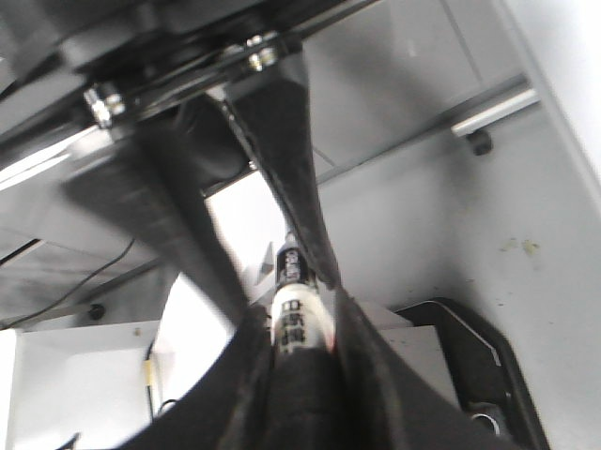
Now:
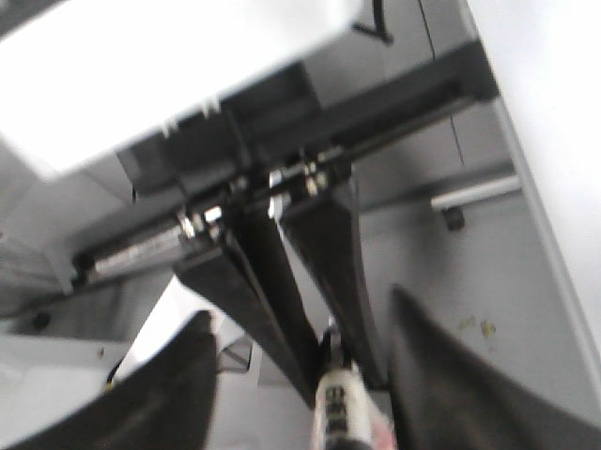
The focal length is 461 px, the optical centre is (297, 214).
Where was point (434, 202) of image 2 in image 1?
[456, 128]
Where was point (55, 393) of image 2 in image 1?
[98, 375]
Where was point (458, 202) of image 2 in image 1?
[482, 124]
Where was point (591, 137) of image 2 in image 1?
[598, 10]
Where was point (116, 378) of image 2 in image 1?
[154, 352]
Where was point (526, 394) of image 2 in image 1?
on the gripper
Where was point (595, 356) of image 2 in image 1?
out of view
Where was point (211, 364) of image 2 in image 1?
on the gripper
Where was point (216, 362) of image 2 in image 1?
on the gripper
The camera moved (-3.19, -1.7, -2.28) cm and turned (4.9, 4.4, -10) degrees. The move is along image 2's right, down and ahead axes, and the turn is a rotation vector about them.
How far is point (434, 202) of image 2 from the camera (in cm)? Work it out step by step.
Match in image 1: (456, 128)
Lens distortion: small
With the camera's turn undone = (456, 128) rotated by (-4.9, -4.4, 10) degrees = (425, 194)
Shift in x = 425 - 434 = -9 px, too small to triangulate
Estimated depth: about 120.4 cm
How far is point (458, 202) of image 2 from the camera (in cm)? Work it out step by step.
Match in image 1: (482, 124)
Lens distortion: small
With the camera's turn undone = (482, 124) rotated by (-4.9, -4.4, 10) degrees = (449, 195)
Shift in x = 449 - 458 = -9 px, too small to triangulate
Estimated depth: about 120.2 cm
